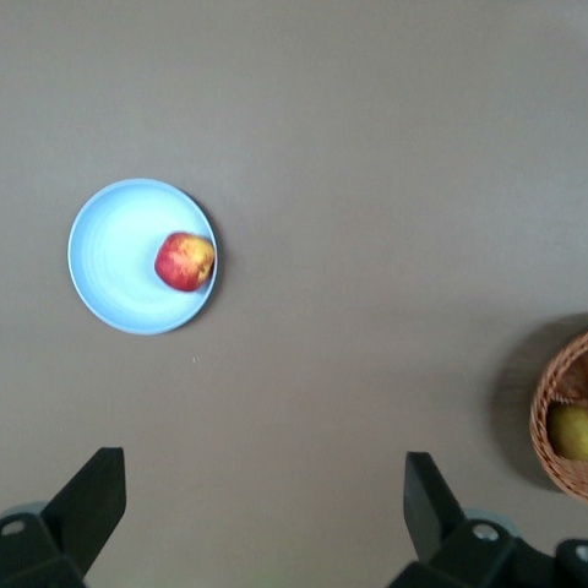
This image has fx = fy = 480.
### How much jaw opening does the apple at pixel column 186, row 256 require, in millimetres? Roughly is fine.
66 millimetres.

### Quick one: depth of the apple at pixel column 186, row 256, in millimetres? Roughly is fine.
571 millimetres.

### Compute the depth of the blue plate at pixel column 124, row 223 in camera coordinates. Report lengths in millimetres. Roughly is fine.
630 millimetres.

